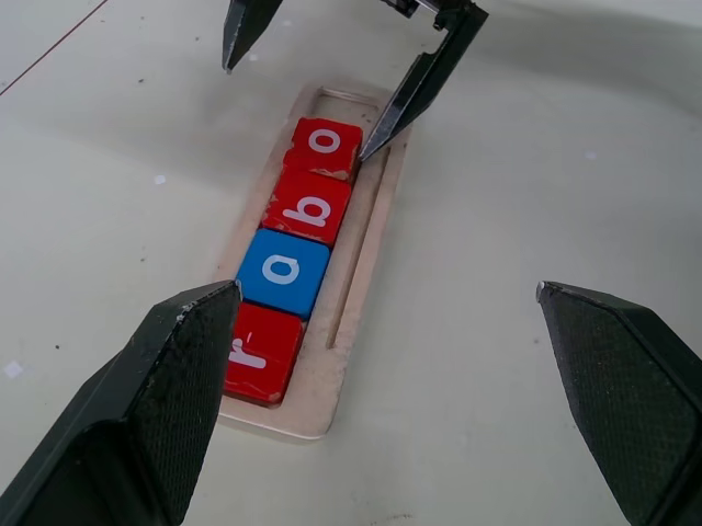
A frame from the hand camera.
| the blue block width | 0.032 m |
| point-to-point distance the pale wooden tray near (303,416)–the blue block near (281,271) | 0.055 m |
| the blue block depth | 0.170 m |
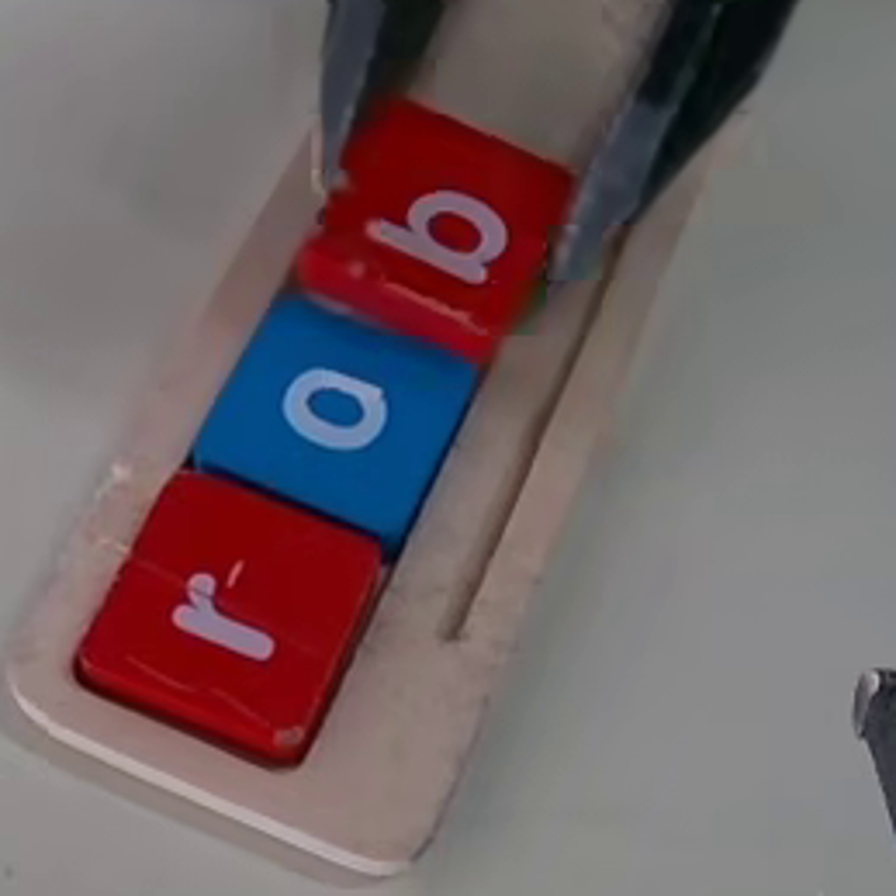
| point-to-point distance the blue block near (333,413)–the pale wooden tray near (541,39) | 0.081 m |
| the pale wooden tray depth | 0.222 m |
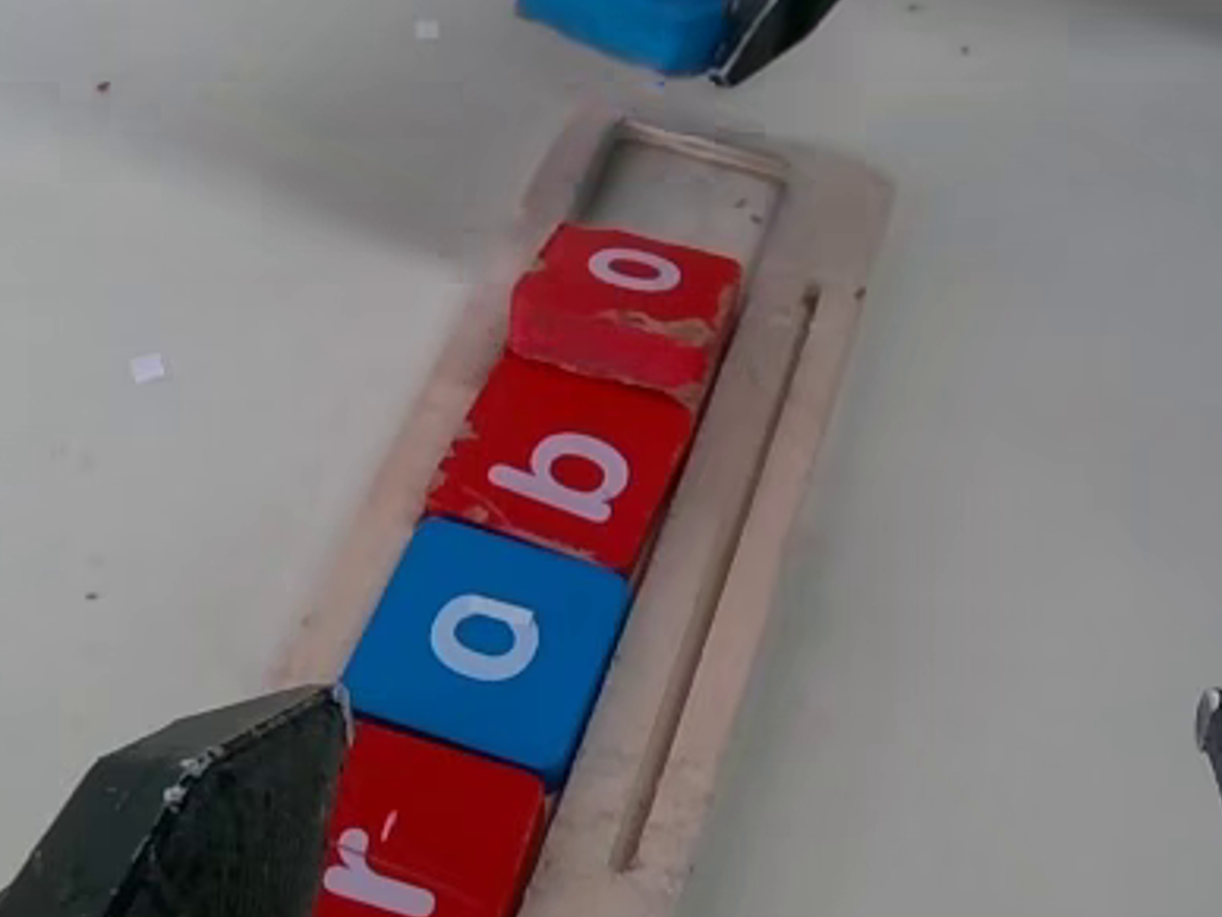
| point-to-point distance the blue block near (492,634)–the pale wooden tray near (801,212) | 0.097 m |
| the blue block near (492,634) depth | 0.168 m |
